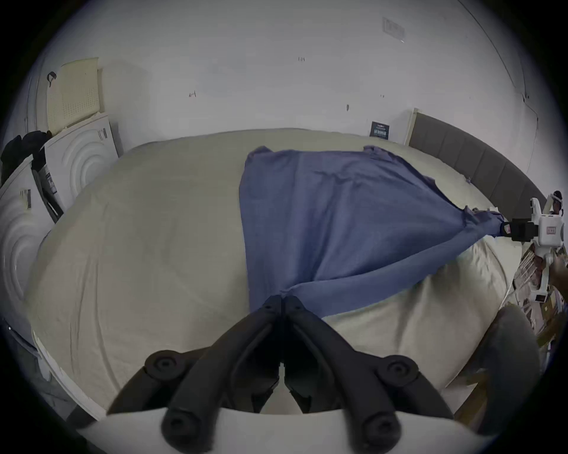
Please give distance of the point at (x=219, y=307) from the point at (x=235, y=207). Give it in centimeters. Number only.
17.0
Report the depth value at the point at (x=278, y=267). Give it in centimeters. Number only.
19.4
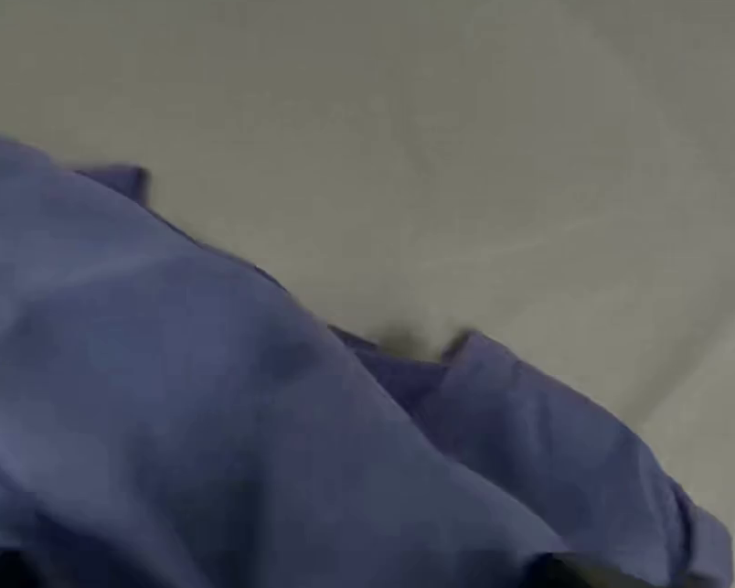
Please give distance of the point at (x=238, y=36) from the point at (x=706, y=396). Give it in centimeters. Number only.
35.9
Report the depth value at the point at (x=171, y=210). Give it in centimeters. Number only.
22.5
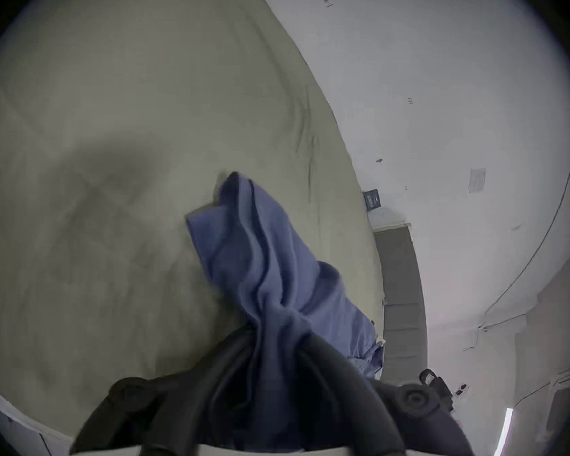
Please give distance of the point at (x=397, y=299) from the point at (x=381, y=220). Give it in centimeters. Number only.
69.8
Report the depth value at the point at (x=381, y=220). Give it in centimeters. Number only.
149.4
